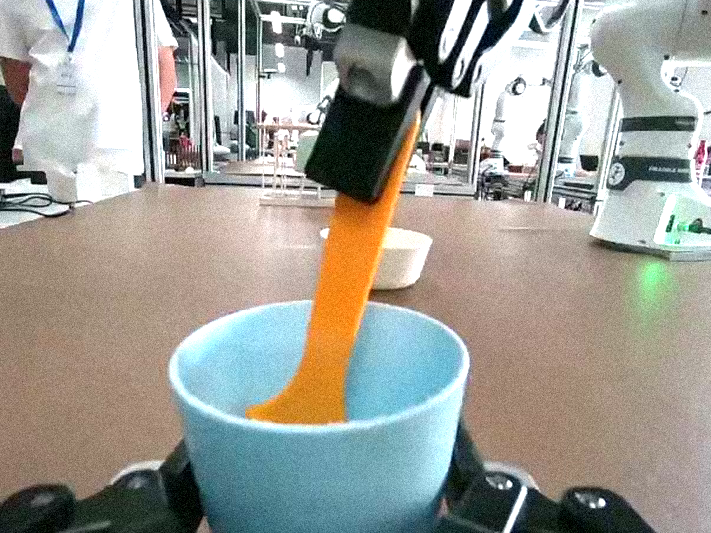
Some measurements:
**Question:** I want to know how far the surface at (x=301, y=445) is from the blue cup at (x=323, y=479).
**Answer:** Straight line: 0.4 inches.

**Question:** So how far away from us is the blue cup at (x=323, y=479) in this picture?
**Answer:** About 3.5 inches.

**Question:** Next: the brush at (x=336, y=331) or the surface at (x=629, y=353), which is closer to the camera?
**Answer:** The brush at (x=336, y=331) is in front.

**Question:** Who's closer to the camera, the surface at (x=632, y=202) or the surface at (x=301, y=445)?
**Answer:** Pretty sure it's the surface at (x=301, y=445).

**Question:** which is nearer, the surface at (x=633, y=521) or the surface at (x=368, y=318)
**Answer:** That would be the surface at (x=633, y=521).

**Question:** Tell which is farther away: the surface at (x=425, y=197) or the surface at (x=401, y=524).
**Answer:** I'd go with the surface at (x=425, y=197).

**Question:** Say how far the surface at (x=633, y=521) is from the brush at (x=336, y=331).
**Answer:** Roughly 3.3 inches.

